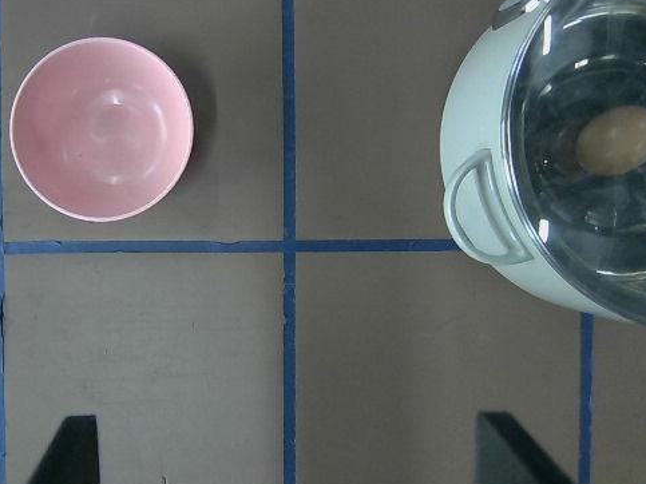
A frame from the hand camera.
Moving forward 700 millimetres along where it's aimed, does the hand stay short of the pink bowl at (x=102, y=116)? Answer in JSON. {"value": false}
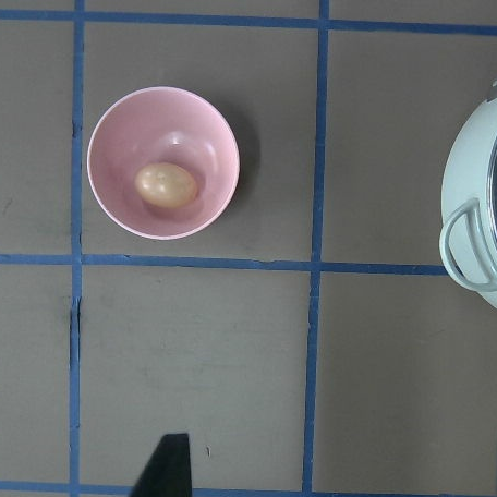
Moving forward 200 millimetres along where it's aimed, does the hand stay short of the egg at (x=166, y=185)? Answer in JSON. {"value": true}
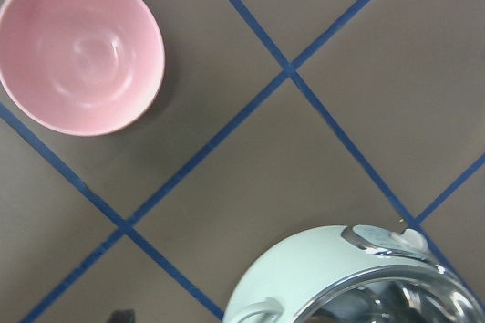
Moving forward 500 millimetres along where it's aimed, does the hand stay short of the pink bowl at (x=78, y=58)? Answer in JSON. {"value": false}
